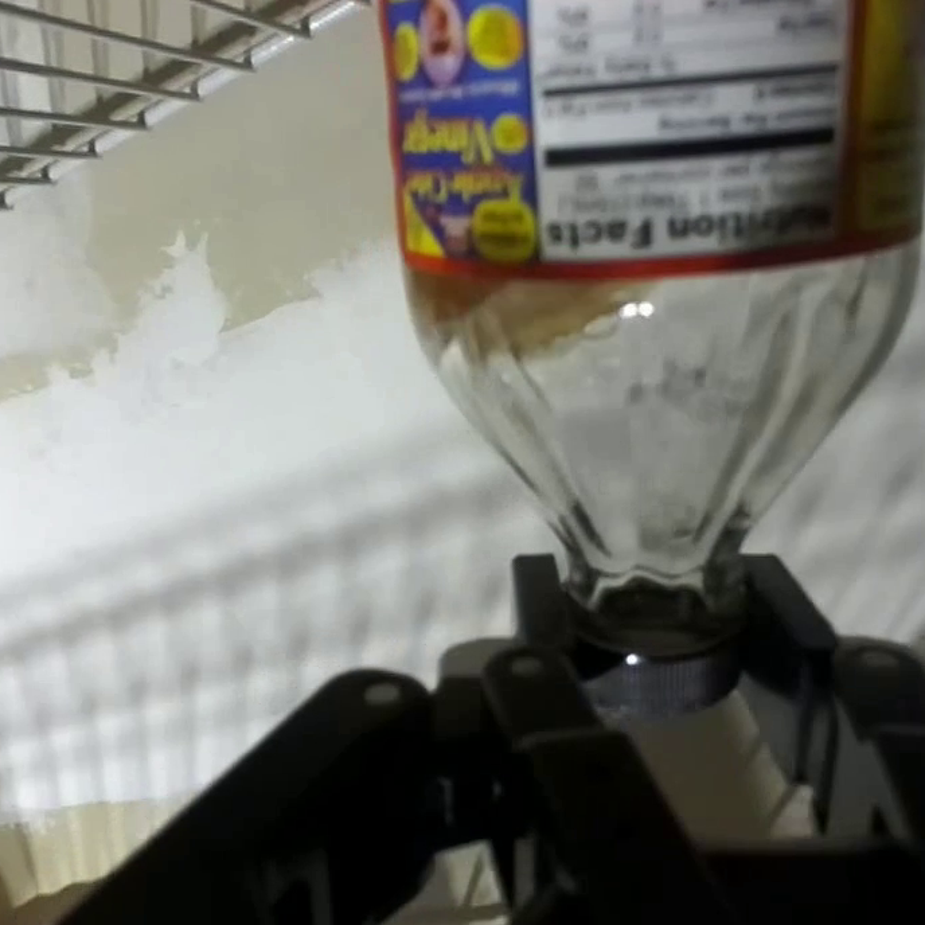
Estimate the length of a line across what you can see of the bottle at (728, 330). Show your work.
Physical span: about 6.3 cm
Opposite edges: (417, 330), (897, 330)
Span in the image = 897 - 417 = 480 px
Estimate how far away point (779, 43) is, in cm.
10.5
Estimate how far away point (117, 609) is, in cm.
46.7
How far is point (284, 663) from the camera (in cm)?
44.6
